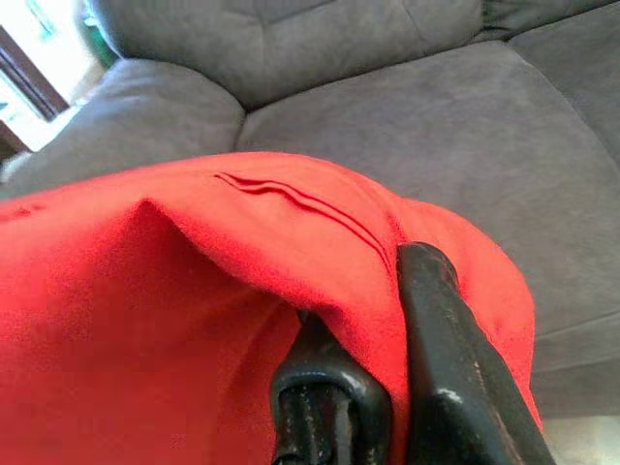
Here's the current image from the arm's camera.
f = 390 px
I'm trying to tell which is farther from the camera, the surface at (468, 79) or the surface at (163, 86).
the surface at (163, 86)
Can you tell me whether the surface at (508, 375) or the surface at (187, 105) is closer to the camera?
the surface at (508, 375)
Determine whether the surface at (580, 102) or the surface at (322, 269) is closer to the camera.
the surface at (322, 269)
